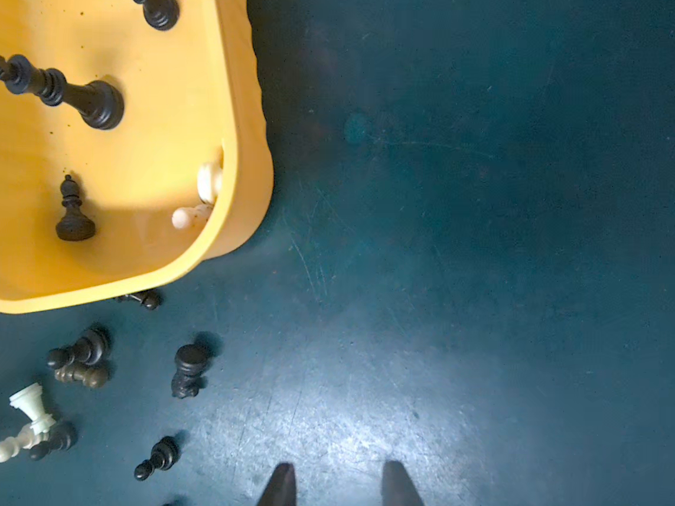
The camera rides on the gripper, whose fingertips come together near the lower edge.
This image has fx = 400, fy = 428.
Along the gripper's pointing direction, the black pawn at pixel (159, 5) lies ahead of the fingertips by 0.190 m.
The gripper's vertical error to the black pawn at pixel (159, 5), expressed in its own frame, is 0.109 m up.
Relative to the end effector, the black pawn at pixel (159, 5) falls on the left.
